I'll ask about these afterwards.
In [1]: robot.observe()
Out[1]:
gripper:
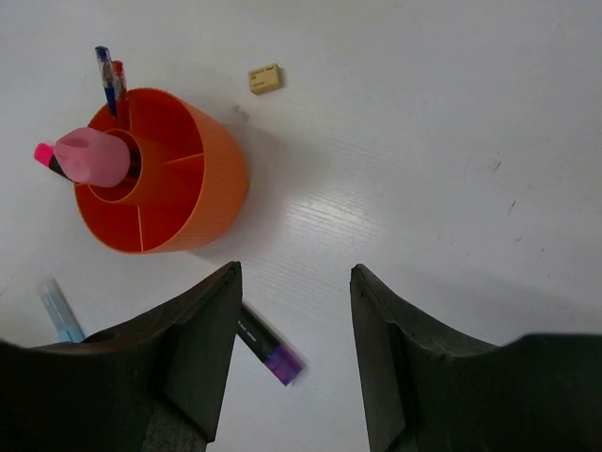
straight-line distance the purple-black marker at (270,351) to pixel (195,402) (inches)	11.2
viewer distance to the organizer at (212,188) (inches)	12.3
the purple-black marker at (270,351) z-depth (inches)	14.4
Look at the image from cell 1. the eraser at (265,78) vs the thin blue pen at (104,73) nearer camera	thin blue pen
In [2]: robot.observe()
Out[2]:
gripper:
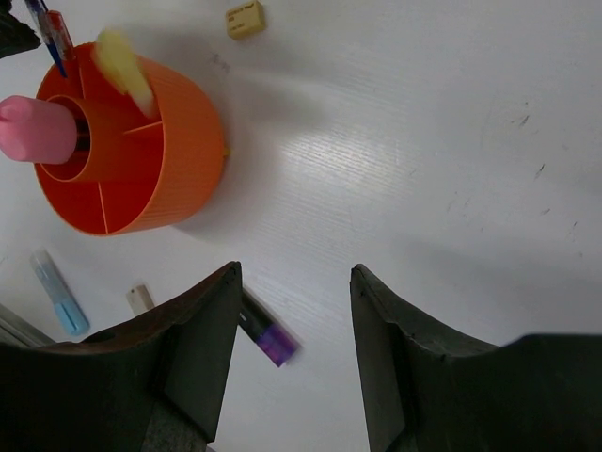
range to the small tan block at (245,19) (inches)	12.5
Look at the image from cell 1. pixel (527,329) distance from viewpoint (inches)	12.1
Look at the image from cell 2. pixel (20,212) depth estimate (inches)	18.8
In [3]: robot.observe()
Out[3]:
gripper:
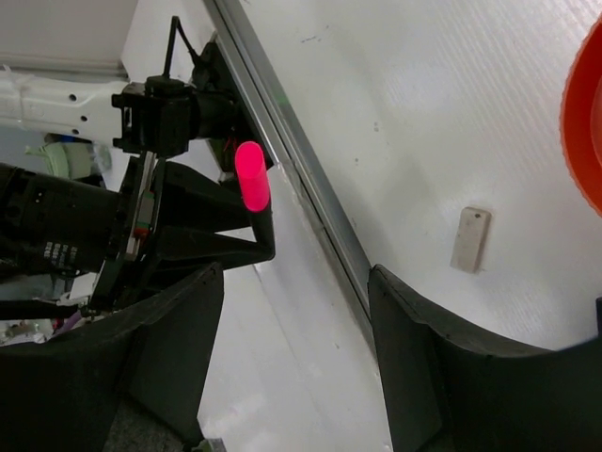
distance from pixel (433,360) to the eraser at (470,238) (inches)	10.3
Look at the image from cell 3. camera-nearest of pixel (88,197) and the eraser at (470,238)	pixel (88,197)
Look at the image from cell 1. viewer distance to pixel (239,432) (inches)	15.3
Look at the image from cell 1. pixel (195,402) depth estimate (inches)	3.7
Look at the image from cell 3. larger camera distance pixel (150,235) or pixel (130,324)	pixel (150,235)
